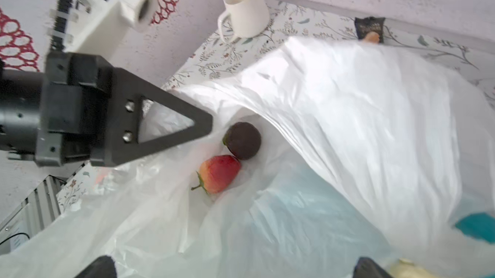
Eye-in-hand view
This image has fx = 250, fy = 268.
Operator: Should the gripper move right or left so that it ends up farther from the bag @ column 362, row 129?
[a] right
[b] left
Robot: b
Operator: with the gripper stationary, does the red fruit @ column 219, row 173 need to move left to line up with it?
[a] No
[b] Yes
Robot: a
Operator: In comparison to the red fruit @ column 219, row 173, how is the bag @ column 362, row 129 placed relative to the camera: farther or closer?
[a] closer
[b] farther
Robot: a
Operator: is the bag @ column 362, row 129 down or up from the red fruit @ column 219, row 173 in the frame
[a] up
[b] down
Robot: a
